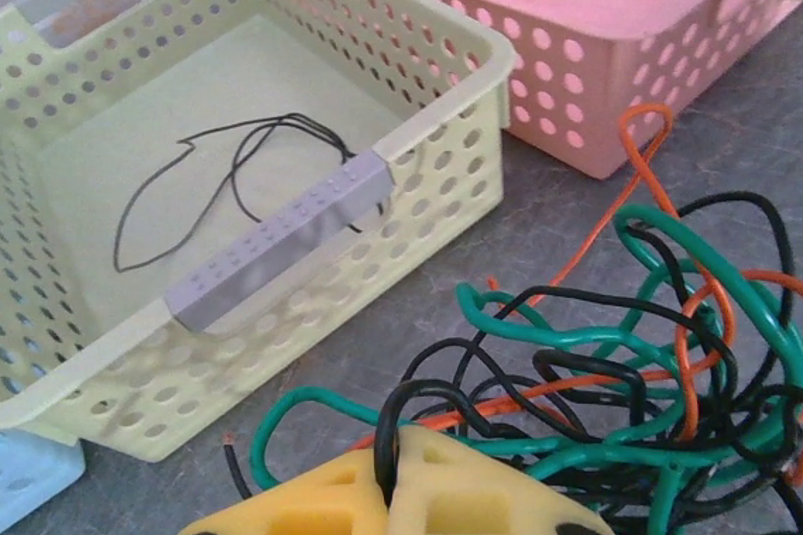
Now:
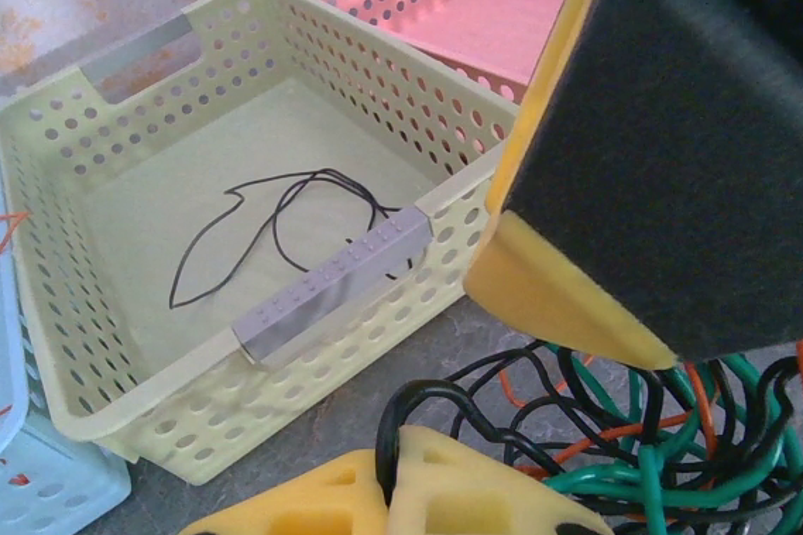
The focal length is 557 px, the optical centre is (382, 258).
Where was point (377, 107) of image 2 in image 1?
[346, 42]
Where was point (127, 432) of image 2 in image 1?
[56, 415]
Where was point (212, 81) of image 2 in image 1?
[169, 19]
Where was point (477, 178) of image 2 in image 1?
[445, 115]
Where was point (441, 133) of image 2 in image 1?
[412, 67]
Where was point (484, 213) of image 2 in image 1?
[459, 157]
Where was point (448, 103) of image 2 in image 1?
[417, 32]
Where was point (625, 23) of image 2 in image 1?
moved
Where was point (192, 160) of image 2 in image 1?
[152, 108]
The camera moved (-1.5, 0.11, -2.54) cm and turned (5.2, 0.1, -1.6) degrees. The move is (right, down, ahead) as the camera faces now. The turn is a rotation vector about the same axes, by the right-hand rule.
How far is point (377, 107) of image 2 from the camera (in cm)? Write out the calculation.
Match in image 1: (346, 42)
Lens distortion: small
Without the rotation = (346, 42) rotated by (-5.2, -0.1, 1.6) degrees = (351, 97)
Parallax in x = 351 − 377 = -26 px
Pixels from centre = 351 − 382 = -31 px
Depth = (focal length × move right − pixels from centre × move ahead) / parallax = (557 × (-1.5) − (-31) × (-2.54)) / (-26) = (-835.5 − 78.74) / (-26) = -914.24 / (-26) = 35.2 cm
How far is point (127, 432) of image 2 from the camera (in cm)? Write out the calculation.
Match in image 1: (56, 415)
Lens distortion: small
Without the rotation = (56, 415) rotated by (-5.2, -0.1, 1.6) degrees = (40, 462)
Parallax in x = 40 − 127 = -87 px
Pixels from centre = 40 − 382 = -342 px
Depth = (focal length × move right − pixels from centre × move ahead) / parallax = (557 × (-1.5) − (-342) × (-2.54)) / (-87) = (-835.5 − 868.68) / (-87) = -1704.18 / (-87) = 19.6 cm
